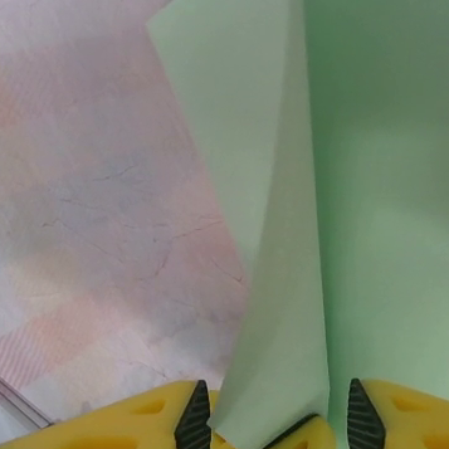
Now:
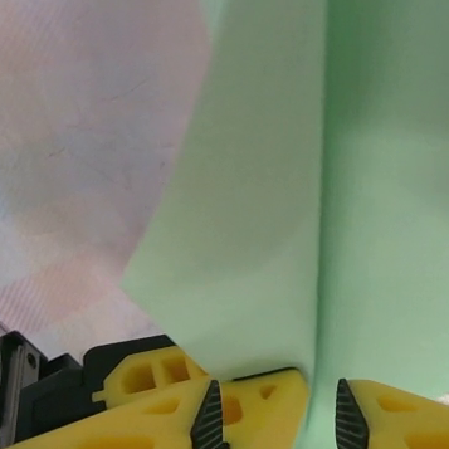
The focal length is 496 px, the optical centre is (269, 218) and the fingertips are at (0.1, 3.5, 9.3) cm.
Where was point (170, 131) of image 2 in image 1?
[160, 212]
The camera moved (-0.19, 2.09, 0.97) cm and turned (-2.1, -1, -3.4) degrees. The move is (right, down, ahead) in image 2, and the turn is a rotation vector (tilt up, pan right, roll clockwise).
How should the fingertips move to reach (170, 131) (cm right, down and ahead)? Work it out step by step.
Match in image 1: (160, 212)
Lens distortion: small
Corrected for the turn = (160, 212) rotated by (2.1, 1, 3.4) degrees = (170, 188)
Shift in y = 188 - 131 = 57 px
Pixels from centre = 188 - 218 = -30 px
Depth = (focal length × move down - pixels from centre × move ahead) / shift = (496 × 2.09 - (-30) × 0.97) / 57 = (1036.64 - (-29.1)) / 57 = 1065.74 / 57 = 18.7 cm
Right of the camera = (x - centre x) × depth / focal length = (170 - 269) × 18.7 / 496 = -3.7 cm
Down from the camera = (y - centre y) × depth / focal length = (131 - 218) × 18.7 / 496 = -3.3 cm
Offset = (right, down, depth) - fingertips = (-3.7, -3.3, 18.7) - (0.1, 3.5, 9.3) = (-3.8, -6.8, 9.4) cm
If I closed now, would that point be between the fingertips? no
